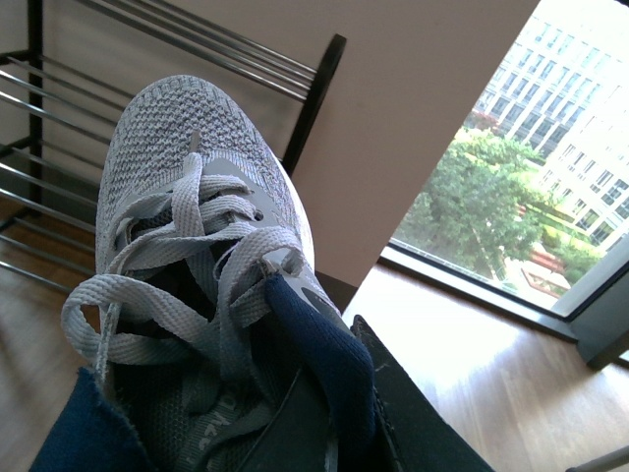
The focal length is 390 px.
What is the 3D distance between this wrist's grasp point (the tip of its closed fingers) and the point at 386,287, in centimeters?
112.6

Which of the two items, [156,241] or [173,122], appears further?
[173,122]

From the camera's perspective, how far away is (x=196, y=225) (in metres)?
0.108

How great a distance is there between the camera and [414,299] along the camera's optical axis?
3.964 feet

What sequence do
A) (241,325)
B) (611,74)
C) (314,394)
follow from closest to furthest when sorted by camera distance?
1. (314,394)
2. (241,325)
3. (611,74)

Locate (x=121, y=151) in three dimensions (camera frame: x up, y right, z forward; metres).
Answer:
(0.041, -0.088, 0.178)

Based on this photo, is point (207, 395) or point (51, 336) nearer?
point (207, 395)

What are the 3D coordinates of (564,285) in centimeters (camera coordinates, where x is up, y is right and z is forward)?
(-14.5, 80.3, 124.7)

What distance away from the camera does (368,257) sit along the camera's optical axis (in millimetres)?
727

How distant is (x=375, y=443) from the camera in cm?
6.6

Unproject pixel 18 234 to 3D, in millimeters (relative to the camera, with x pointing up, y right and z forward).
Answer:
(12, -597, 779)

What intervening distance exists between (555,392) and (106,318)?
4.374ft

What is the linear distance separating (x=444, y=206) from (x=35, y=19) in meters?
0.985

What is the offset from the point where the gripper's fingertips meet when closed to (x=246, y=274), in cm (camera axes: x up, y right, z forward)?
(1.4, -2.4, -0.8)

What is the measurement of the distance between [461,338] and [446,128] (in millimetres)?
759

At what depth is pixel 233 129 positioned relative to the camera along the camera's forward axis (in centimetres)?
17.4

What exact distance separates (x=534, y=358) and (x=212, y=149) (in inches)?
52.85

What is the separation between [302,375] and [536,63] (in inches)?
41.44

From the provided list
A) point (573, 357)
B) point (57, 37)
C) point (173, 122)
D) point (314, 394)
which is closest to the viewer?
point (314, 394)

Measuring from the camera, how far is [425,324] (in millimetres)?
1124

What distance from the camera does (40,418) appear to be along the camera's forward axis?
59.1 centimetres

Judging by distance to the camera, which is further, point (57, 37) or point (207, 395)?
point (57, 37)

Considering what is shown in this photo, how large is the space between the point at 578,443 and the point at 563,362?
34.2cm

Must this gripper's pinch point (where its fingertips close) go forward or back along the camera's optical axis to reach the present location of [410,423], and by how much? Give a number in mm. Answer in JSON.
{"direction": "back", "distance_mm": 38}

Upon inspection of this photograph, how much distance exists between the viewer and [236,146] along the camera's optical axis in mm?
168

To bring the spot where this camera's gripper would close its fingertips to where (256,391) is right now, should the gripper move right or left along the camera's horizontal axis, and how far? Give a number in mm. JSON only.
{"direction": "left", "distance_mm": 22}

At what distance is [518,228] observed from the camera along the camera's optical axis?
3.747ft
